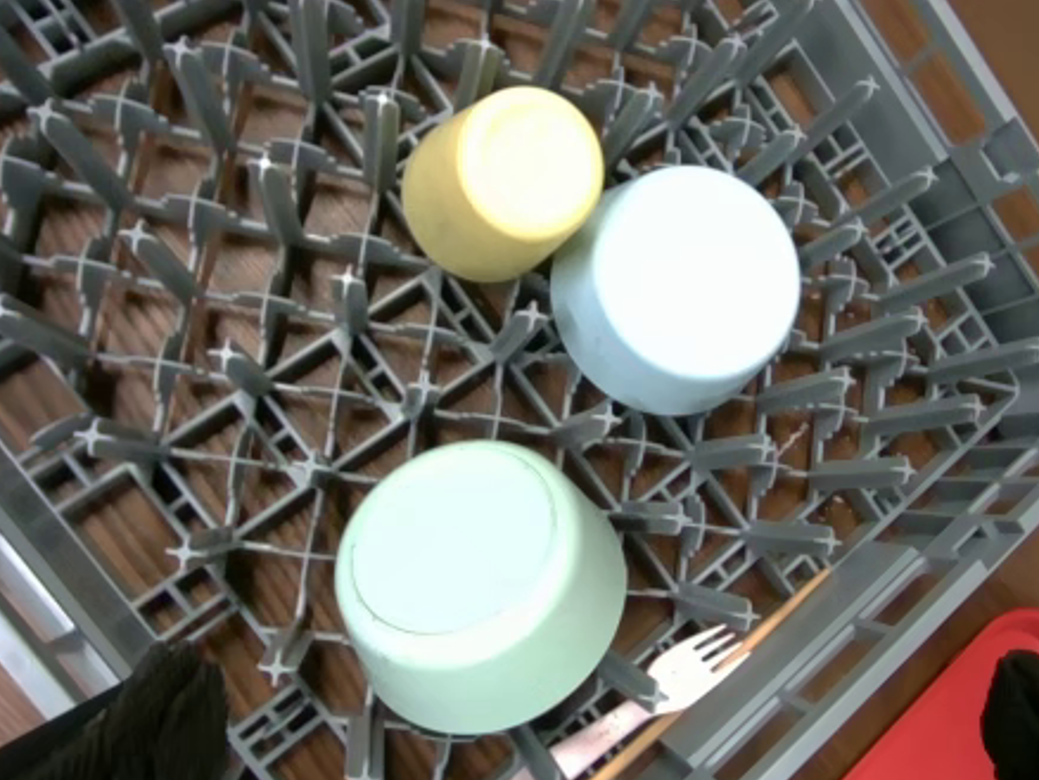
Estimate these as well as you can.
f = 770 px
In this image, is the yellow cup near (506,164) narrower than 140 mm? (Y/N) Y
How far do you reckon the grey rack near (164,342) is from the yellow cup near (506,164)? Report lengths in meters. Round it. 0.19 m
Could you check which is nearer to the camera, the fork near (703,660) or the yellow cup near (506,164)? The yellow cup
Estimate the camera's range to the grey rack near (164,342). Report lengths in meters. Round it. 0.35 m
